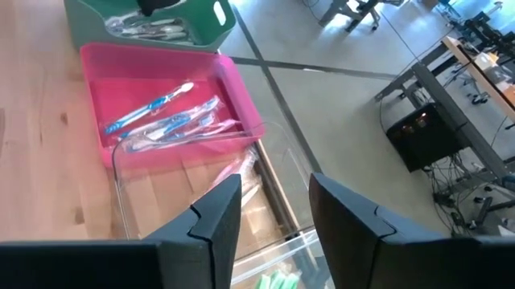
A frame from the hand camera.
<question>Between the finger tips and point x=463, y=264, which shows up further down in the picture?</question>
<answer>Point x=463, y=264 is further down in the picture.</answer>
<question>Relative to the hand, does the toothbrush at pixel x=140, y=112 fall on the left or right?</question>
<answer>left</answer>
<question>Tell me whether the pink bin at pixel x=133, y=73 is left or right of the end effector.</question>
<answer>I'm going with left.</answer>
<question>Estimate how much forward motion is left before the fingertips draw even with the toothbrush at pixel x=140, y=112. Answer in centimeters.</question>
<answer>31.1 cm in the pointing direction.</answer>
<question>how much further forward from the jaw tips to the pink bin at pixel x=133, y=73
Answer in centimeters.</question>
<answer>About 36.3 cm, forward only.</answer>
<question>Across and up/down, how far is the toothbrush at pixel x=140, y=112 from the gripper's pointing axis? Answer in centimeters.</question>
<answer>Go 19.6 cm left and 4.7 cm down.</answer>
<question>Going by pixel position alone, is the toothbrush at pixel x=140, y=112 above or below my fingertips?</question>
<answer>The toothbrush at pixel x=140, y=112 appears above the fingertips in the 2D image.</answer>
